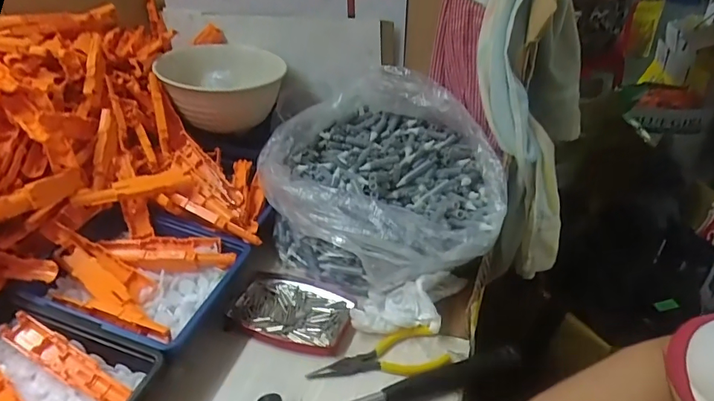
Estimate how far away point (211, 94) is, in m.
0.62
